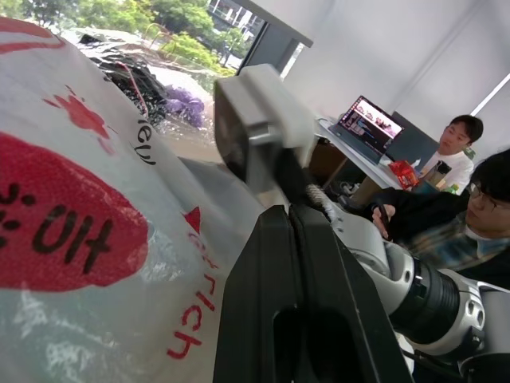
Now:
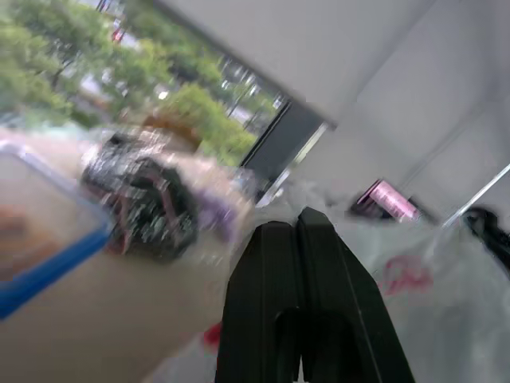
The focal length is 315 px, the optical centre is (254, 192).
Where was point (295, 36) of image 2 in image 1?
out of view
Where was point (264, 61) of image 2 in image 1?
out of view
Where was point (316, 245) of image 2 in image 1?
on the gripper
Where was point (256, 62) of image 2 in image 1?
out of view
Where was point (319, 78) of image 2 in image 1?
out of view
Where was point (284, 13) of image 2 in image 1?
out of view
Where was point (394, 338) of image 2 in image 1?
on the gripper
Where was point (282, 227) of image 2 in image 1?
on the gripper
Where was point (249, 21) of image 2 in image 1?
out of view
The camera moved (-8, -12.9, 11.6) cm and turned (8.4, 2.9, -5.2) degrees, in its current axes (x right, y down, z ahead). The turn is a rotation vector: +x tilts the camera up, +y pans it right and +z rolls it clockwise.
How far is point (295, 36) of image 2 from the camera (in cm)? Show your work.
In image 1: out of view, so can't triangulate
Estimated depth ≈ 87.8 cm
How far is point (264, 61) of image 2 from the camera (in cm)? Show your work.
In image 1: out of view, so can't triangulate
Estimated depth ≈ 87.9 cm
